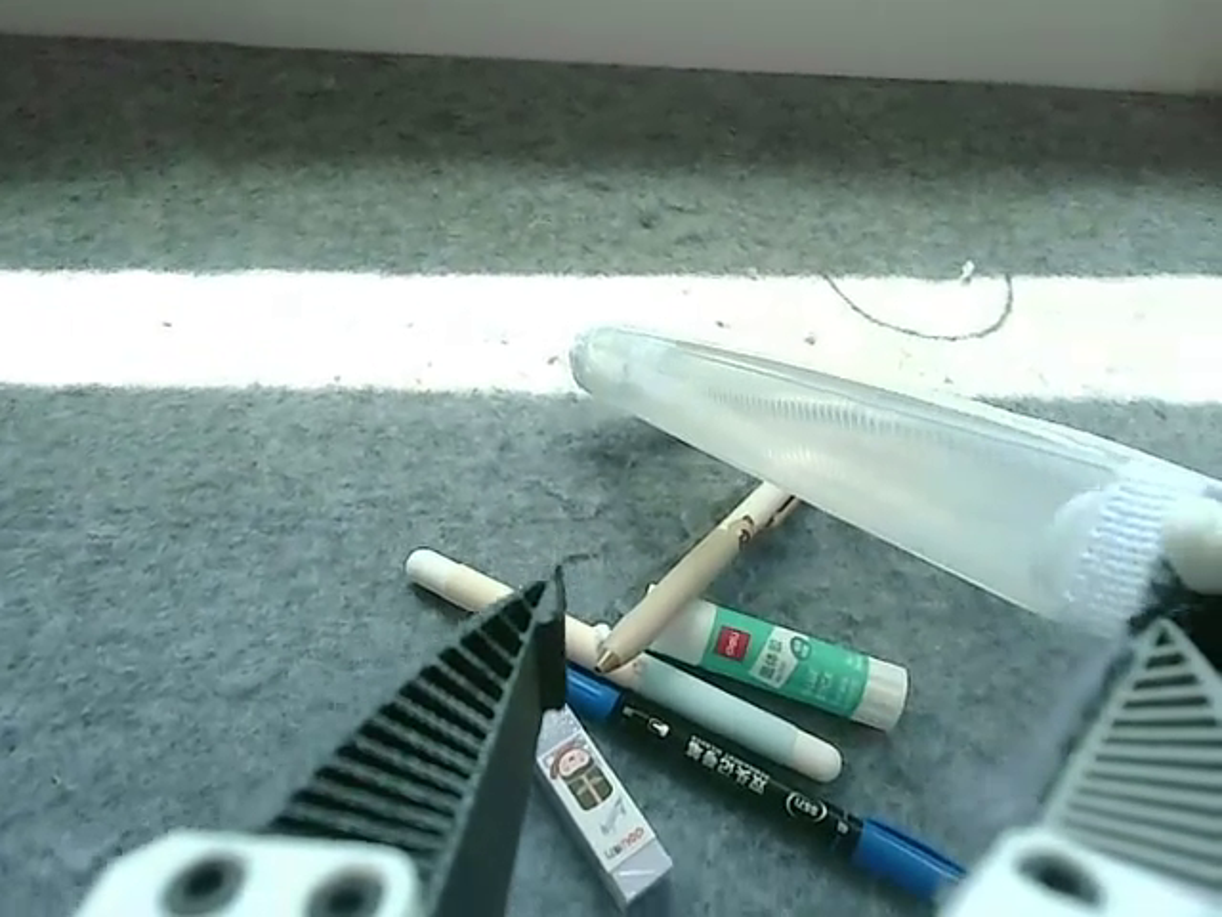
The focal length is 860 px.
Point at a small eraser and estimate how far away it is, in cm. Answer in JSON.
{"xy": [602, 803], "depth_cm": 22.6}
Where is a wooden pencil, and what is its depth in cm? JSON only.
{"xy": [695, 568], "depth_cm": 25.9}
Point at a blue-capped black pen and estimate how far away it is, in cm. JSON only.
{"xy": [766, 782], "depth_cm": 23.8}
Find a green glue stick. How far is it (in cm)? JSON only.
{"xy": [793, 665], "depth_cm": 25.3}
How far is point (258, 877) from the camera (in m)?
0.070
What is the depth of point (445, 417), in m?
0.317
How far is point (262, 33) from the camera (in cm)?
44.9
